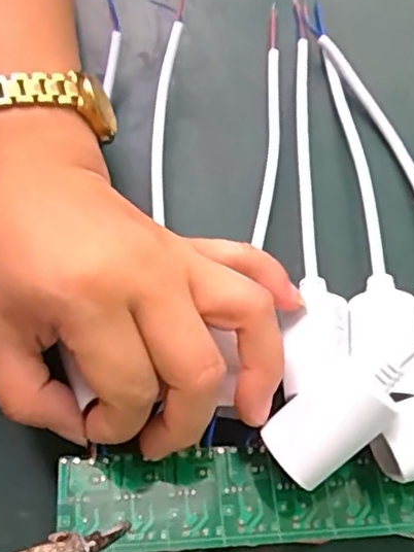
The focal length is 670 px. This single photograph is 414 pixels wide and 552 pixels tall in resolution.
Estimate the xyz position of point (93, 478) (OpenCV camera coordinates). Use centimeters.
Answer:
(-4.4, 7.8, 25.2)

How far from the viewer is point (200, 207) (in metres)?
0.320

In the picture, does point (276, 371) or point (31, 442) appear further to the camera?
point (31, 442)

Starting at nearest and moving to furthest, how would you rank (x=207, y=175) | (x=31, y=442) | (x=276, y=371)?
(x=276, y=371) < (x=31, y=442) < (x=207, y=175)

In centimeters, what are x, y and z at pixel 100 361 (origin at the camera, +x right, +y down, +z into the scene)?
(-3.5, 2.8, 21.8)

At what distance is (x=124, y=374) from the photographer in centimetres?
21.9

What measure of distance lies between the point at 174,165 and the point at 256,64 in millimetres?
71

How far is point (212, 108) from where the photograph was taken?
0.341 meters

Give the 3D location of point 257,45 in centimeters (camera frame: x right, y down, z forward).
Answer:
(2.5, -11.5, 35.3)

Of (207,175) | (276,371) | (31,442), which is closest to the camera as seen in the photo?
(276,371)

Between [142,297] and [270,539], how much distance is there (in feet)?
0.336

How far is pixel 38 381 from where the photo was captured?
0.793 feet

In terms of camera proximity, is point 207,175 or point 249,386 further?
point 207,175

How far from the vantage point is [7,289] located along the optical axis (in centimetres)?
22.8

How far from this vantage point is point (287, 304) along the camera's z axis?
0.265 meters

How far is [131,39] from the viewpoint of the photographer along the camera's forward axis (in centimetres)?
35.4

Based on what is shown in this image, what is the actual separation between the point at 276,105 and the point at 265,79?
0.052 ft

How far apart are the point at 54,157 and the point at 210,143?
0.094m

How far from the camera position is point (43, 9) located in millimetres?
297

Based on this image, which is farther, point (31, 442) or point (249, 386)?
point (31, 442)

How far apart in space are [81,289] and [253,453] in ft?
0.321

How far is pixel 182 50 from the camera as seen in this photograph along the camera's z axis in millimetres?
350

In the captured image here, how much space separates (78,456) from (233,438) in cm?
6.2
